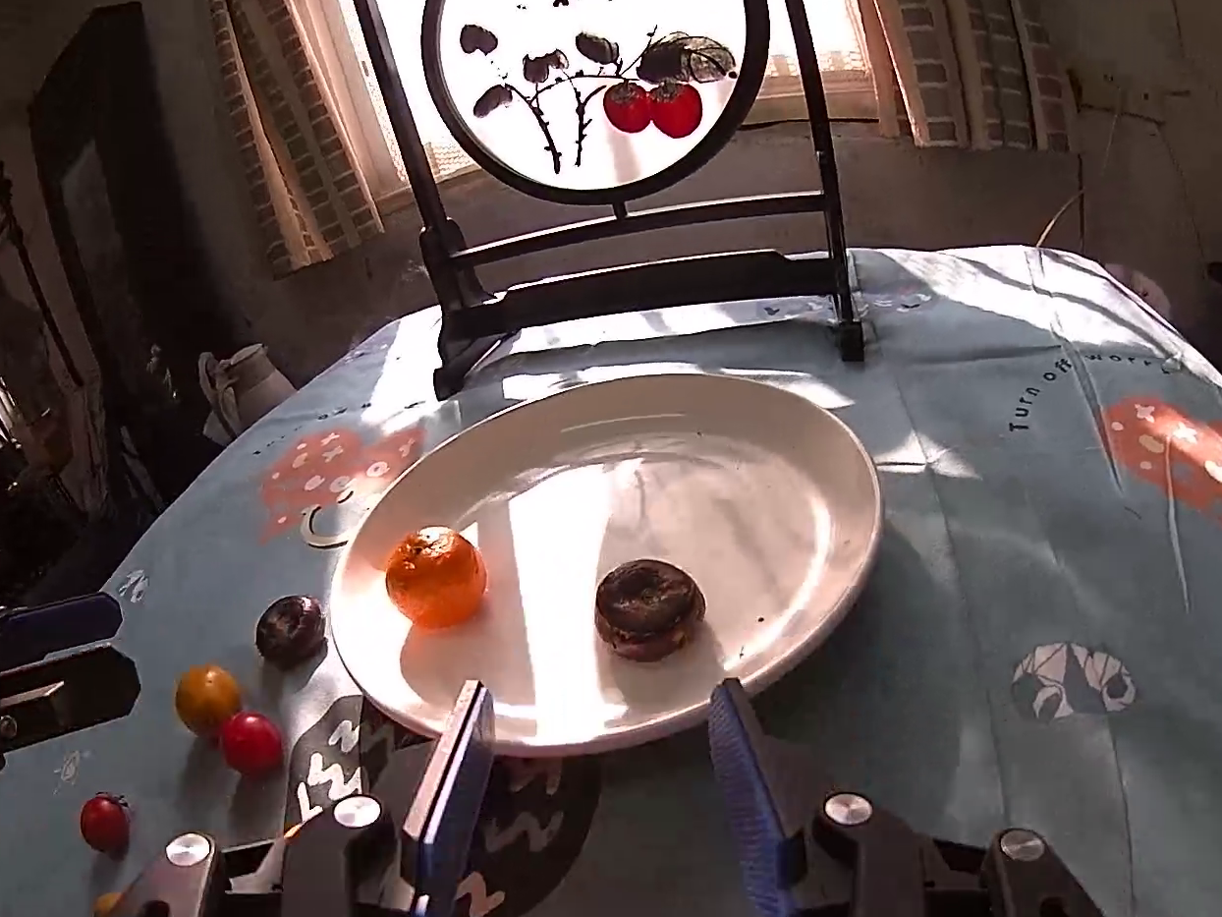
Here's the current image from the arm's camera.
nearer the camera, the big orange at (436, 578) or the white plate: The big orange.
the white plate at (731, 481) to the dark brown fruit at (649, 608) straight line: 110 millimetres.
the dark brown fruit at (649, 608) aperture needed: 40 millimetres.
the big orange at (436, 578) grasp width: 46 millimetres.
